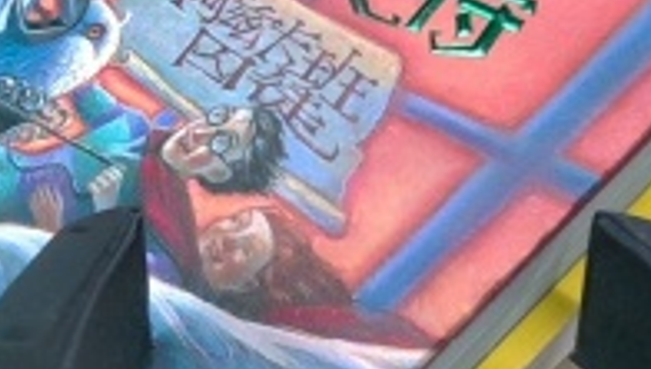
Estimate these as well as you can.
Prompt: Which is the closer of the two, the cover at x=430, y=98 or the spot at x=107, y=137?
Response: The cover at x=430, y=98.

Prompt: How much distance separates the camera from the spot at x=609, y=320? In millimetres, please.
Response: 89 millimetres.

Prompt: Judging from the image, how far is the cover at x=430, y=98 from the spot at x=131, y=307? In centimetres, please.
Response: 5.4 centimetres.

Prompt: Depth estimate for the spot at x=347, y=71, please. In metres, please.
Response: 0.130 metres.

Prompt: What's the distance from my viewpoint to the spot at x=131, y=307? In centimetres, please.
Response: 8.5 centimetres.

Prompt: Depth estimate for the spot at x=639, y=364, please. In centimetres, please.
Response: 8.4 centimetres.

